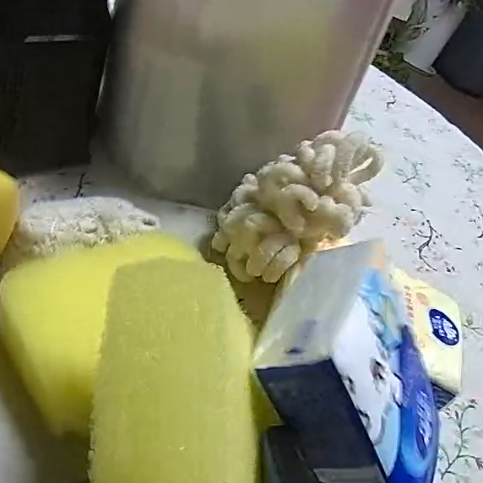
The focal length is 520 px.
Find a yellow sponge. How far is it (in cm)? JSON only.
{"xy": [174, 409], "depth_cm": 9.4}
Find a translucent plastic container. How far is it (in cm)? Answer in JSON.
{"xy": [249, 24], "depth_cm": 16.4}
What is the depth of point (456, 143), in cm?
39.5
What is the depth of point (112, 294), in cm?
10.9
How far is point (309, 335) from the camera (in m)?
0.106
